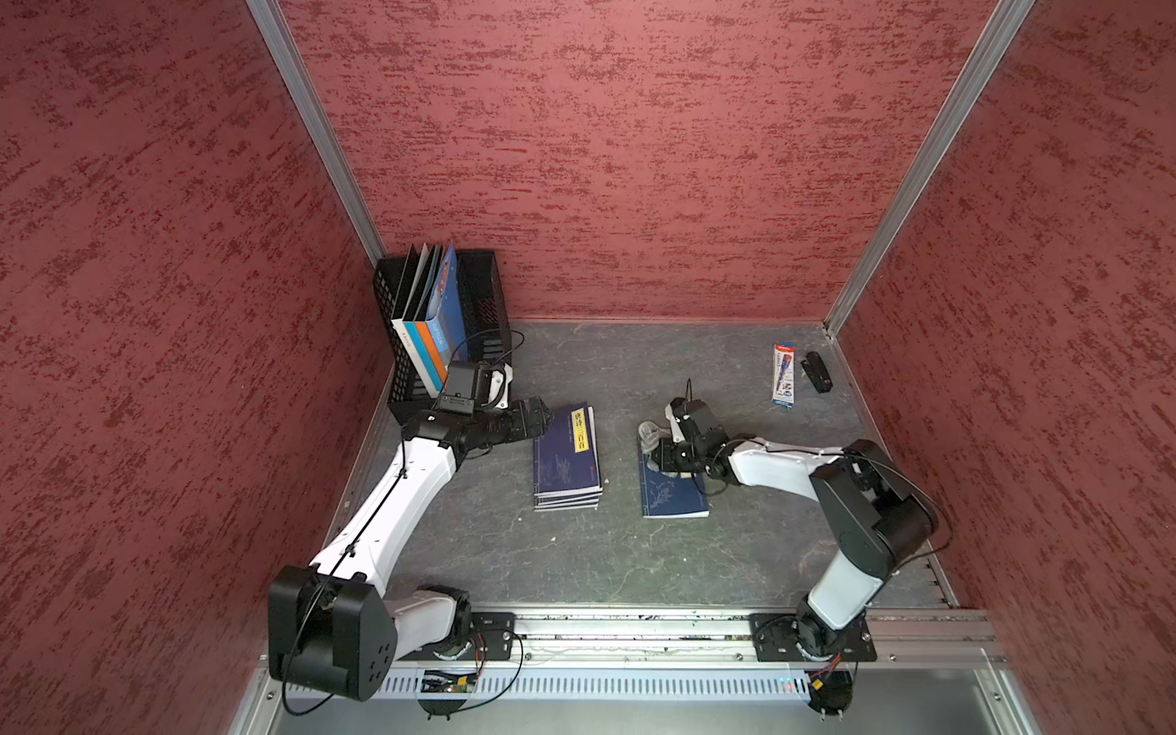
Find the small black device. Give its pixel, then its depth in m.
(813, 365), 1.097 m
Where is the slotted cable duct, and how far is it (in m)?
(652, 684), 0.718 m
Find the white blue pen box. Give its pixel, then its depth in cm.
(783, 353), 115.6 cm
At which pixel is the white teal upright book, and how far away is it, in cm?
(405, 321), 80.3 cm
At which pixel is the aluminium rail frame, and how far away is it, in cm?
(947, 637), 77.5 cm
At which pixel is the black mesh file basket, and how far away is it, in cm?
(489, 321), 115.8 cm
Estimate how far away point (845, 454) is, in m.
0.54
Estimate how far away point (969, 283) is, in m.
0.82
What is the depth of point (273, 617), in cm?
40.3
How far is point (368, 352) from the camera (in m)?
1.07
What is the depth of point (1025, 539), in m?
0.70
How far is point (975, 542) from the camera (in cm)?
80.0
